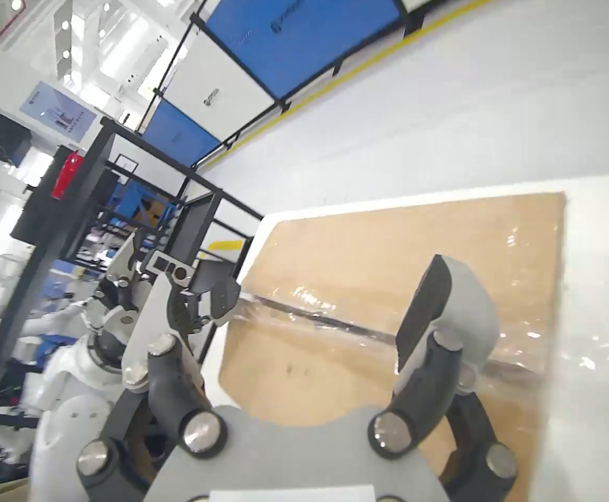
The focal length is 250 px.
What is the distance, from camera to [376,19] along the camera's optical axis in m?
1.73

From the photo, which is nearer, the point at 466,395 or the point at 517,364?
the point at 466,395

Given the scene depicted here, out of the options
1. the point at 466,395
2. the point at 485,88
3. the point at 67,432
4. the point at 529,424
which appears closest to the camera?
the point at 466,395

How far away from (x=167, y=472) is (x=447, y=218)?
0.698ft

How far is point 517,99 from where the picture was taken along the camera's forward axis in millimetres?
1001

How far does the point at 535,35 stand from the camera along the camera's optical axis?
41.58 inches

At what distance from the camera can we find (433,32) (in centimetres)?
159.4

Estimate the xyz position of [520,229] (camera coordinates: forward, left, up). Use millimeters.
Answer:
(156, -138, 12)

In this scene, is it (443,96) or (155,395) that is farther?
(443,96)

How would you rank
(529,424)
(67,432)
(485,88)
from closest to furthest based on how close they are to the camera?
(529,424), (67,432), (485,88)

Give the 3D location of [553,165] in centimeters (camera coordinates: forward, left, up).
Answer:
(81.2, -85.7, 29.0)

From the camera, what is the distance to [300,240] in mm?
322

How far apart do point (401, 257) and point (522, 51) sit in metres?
1.60

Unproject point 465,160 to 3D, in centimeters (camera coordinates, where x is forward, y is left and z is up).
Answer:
(105.0, -68.0, 37.5)

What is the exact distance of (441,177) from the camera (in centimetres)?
108.8

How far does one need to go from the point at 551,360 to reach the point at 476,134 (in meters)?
1.26

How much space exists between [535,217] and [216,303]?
29.4 cm

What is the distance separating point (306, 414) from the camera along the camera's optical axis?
217 millimetres

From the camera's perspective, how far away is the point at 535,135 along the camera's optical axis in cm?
89.4

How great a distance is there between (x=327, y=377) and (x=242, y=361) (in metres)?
0.13

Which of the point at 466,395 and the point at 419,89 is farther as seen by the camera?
the point at 419,89

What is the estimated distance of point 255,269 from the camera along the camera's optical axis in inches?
14.04

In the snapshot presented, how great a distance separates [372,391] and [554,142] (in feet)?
3.86
